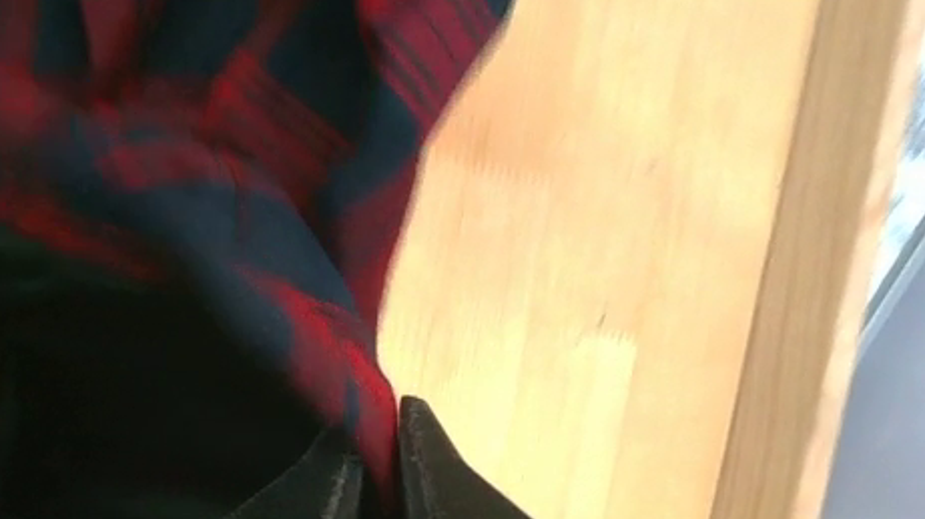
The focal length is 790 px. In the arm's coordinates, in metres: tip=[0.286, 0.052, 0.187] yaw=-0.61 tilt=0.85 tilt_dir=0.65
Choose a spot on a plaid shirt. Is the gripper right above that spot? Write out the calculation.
Plaid shirt: pixel (193, 41)
Where the gripper would land: (248, 335)
Gap right in the image ≈ -0.024 m
Gap up in the image ≈ 0.097 m
Image right, in the arm's axes = (cos(yaw), sin(yaw)) = (cos(-0.61), sin(-0.61)) = (0.820, -0.573)
Image up, in the arm's axes = (-sin(yaw), cos(yaw)) = (0.573, 0.820)
Move = gap right · image right + gap up · image up = -0.024 · (0.820, -0.573) + 0.097 · (0.573, 0.820) = (0.036, 0.093) m
Target = tip + move = (0.286, 0.052) + (0.036, 0.093) = (0.322, 0.145) m
Length of the move = √(0.036² + 0.093²) = 0.100 m
Lined up (within 0.02 m)? 0.100 ≥ 0.02, so no
